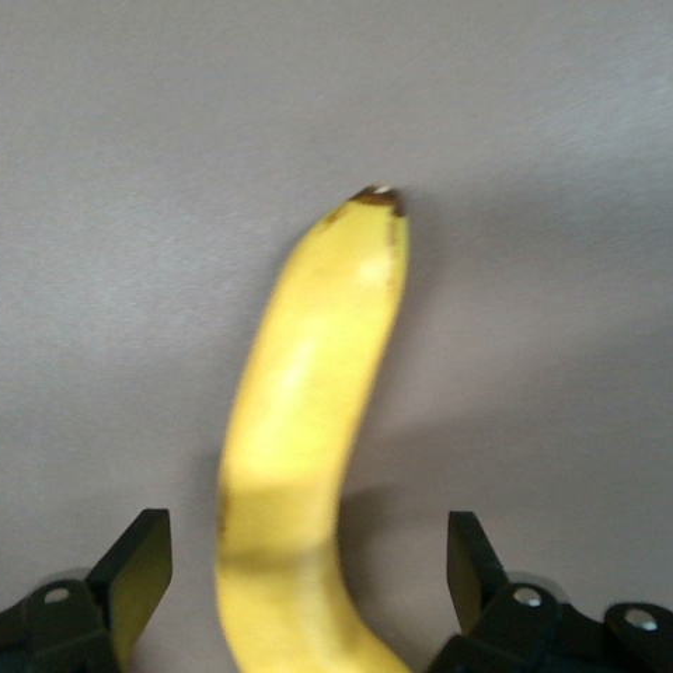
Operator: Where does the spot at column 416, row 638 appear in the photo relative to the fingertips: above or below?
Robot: Below.
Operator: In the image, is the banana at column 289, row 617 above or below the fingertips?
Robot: Below.
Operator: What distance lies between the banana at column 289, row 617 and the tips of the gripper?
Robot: 2.0 cm.
